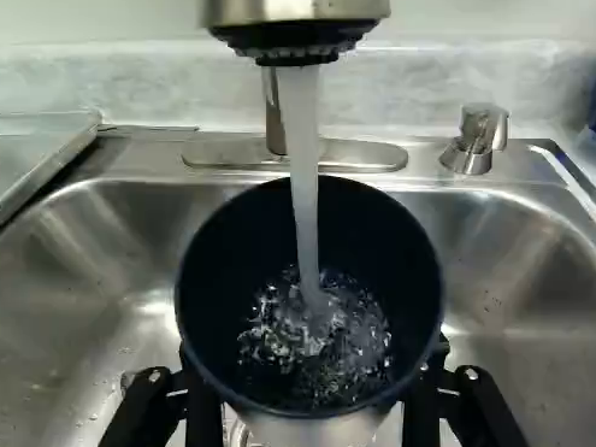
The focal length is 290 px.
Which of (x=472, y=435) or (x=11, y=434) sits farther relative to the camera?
(x=11, y=434)

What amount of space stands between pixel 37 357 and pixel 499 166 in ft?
1.769

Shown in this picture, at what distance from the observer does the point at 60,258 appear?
0.348 m

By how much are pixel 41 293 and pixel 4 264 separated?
0.189 feet

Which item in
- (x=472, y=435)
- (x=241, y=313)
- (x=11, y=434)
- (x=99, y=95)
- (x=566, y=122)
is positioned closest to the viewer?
(x=472, y=435)

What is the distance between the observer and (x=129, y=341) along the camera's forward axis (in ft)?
1.294

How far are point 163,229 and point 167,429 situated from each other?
29.7 centimetres

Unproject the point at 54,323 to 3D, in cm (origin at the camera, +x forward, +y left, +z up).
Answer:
(33.0, 27.7, -11.5)

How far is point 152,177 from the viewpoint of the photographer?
1.107ft

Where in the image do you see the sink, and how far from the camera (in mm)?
(565, 327), 244 mm

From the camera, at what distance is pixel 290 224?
0.137 m

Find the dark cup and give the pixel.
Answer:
[210,290]

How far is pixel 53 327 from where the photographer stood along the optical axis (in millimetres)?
328

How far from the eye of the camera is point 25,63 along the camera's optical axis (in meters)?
0.393

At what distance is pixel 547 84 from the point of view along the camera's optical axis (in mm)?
327

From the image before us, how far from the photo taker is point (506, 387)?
0.984 feet

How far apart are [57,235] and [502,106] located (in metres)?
0.544

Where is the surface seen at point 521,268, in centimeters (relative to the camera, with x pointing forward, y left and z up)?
(28.7, -23.4, -4.7)

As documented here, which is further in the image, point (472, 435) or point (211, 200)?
point (211, 200)
